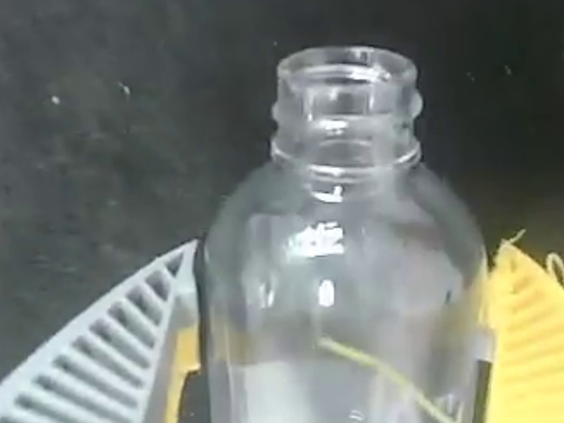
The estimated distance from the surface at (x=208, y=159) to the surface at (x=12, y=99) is 32 mm.
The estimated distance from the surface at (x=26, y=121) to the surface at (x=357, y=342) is 64 mm.
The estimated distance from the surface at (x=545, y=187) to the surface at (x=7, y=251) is 96 mm.
